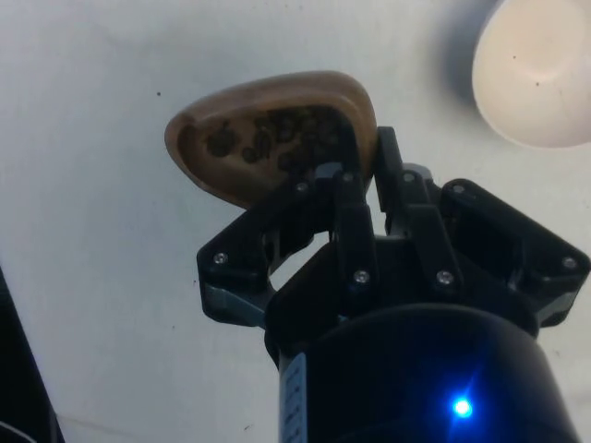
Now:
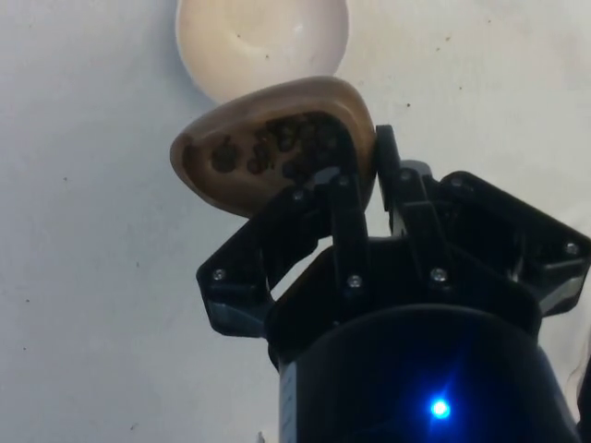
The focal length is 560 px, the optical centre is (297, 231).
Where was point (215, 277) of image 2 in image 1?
moved
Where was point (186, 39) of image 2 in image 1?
[482, 47]
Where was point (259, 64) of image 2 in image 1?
[528, 86]
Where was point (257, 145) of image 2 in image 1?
moved
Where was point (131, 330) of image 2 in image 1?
hidden
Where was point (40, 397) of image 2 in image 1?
[169, 376]
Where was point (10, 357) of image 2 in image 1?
[156, 331]
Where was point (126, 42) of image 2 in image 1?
[393, 39]
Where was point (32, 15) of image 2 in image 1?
out of view
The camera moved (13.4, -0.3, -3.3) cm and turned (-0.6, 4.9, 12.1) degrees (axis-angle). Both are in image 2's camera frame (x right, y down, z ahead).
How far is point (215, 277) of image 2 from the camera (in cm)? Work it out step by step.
In image 1: it moved, so can't triangulate
Estimated depth ≈ 15.4 cm
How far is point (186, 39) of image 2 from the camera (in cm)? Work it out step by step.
In image 1: (482, 47)
Lens distortion: small
Corrected for the turn = (482, 47) rotated by (0.6, -4.9, -12.1) degrees = (389, 15)
Disparity in x = 389 − 186 = 203 px
Pixels from centre = 389 − 297 = 92 px
Depth = (focal length × move right − pixels from centre × move ahead) / disparity = (560 × 13.4 − 92 × (-3.3)) / 203 = (7504 − (-303.6)) / 203 = 7807.6 / 203 = 38.5 cm
